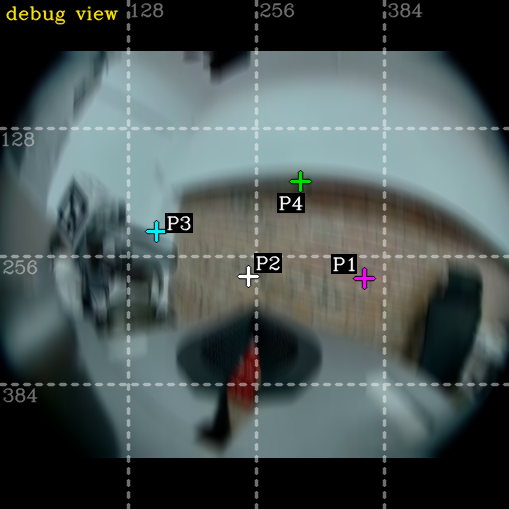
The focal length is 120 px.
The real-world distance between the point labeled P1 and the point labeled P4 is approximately 24.1 in.
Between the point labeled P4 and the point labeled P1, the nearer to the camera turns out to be the point labeled P1.
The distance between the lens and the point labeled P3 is 39.2 in.
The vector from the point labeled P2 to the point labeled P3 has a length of 41.4 in.
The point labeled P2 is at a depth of 29.1 in.
